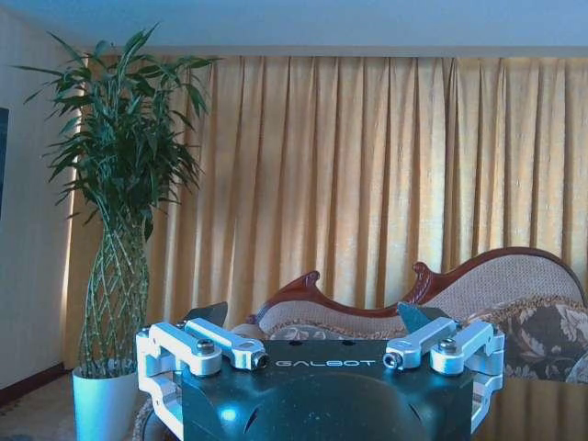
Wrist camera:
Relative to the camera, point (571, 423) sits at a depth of 1.8 ft.
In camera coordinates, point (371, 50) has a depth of 7.8 ft.
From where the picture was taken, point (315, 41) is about 7.4 ft away.
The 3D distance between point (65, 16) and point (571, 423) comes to 9.1 ft.
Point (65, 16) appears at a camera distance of 6.8 ft.
